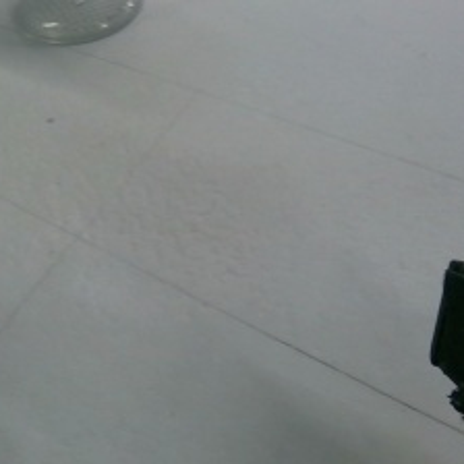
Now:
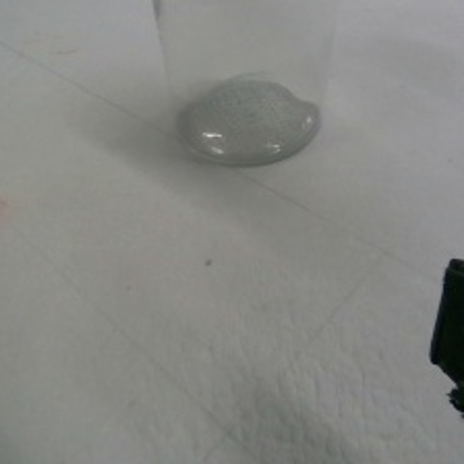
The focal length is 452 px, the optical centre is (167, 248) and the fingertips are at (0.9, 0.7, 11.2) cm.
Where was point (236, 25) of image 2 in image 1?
out of view
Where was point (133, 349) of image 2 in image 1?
out of view
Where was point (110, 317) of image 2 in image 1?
out of view
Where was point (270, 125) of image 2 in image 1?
[98, 8]
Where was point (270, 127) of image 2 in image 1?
[98, 10]
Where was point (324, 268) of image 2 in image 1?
[149, 109]
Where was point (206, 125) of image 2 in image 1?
[41, 15]
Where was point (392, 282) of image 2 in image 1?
[204, 110]
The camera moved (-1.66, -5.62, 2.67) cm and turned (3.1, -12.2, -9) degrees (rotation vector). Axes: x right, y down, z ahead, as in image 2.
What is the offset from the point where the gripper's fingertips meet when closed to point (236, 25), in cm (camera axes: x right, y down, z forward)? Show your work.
In image 1: out of view, so can't triangulate
Depth ~ 17.0 cm
Right of the camera = (x - centre x) * depth / focal length = (236 - 167) * 17.0 / 452 = 2.6 cm
Down from the camera = (y - centre y) * depth / focal length = (25 - 248) * 17.0 / 452 = -8.4 cm
From the fingertips = (right, down, depth) - fingertips = (2.6, -8.4, 17.0) - (0.9, 0.7, 11.2) = (1.7, -9.1, 5.8) cm
Is that point where the fingertips would close? no
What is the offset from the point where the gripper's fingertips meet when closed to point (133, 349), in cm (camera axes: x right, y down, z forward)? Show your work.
In image 1: out of view, so can't triangulate
Depth ~ 16.7 cm
Right of the camera = (x - centre x) * depth / focal length = (133 - 167) * 16.7 / 452 = -1.3 cm
Down from the camera = (y - centre y) * depth / focal length = (349 - 248) * 16.7 / 452 = 3.7 cm
From the fingertips = (right, down, depth) - fingertips = (-1.3, 3.7, 16.7) - (0.9, 0.7, 11.2) = (-2.2, 3.0, 5.5) cm
Is that point where the fingertips would close? no
